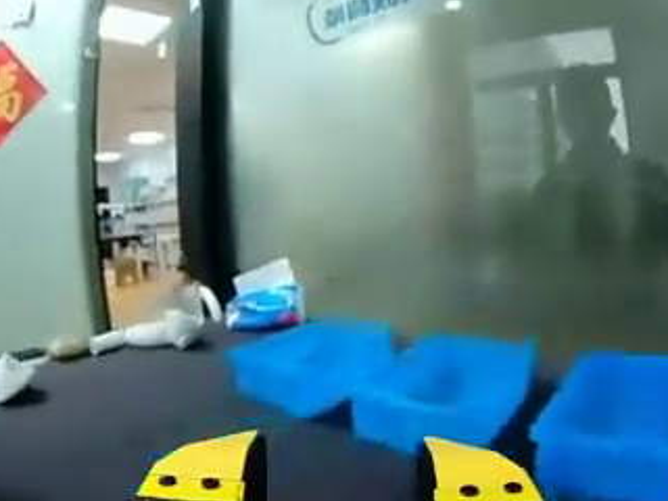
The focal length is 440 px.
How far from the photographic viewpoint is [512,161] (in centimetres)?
52.5

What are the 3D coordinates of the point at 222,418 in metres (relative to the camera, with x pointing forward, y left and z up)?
(0.412, 0.112, -0.169)

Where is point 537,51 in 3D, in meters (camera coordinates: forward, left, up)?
(0.476, -0.257, 0.251)

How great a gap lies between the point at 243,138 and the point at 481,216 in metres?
0.537

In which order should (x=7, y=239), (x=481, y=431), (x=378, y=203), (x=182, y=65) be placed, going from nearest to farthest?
(x=481, y=431), (x=378, y=203), (x=182, y=65), (x=7, y=239)

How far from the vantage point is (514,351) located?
40.3 centimetres

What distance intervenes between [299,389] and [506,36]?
1.622 feet

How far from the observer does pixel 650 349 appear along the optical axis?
0.427 m

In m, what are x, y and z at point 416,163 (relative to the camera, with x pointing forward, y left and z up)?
(0.623, -0.119, 0.125)

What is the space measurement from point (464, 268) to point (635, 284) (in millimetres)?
238

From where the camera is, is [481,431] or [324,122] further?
[324,122]

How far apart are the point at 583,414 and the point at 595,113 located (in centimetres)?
34.3

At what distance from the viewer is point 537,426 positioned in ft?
0.844

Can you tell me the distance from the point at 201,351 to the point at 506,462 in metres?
0.601

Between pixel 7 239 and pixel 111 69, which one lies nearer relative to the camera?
pixel 7 239

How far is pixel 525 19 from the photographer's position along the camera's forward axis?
47.8 cm

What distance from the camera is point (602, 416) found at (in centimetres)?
32.7

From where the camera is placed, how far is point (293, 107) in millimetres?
778

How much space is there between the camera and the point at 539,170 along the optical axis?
0.503 meters

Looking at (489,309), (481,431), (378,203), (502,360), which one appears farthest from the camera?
(378,203)

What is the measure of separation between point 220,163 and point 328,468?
2.469 ft

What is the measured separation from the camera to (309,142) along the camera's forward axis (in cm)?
76.2

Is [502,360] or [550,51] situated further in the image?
[550,51]
